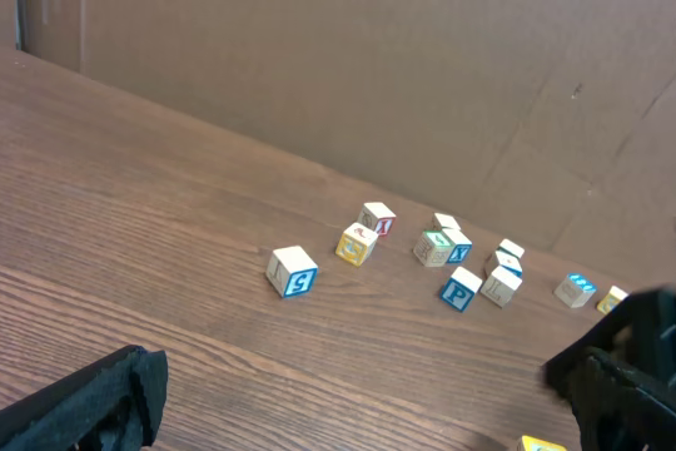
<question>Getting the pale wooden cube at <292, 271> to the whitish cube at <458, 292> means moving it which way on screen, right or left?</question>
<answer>Right.</answer>
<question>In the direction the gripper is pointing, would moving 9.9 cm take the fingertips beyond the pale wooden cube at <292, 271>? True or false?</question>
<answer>False.</answer>
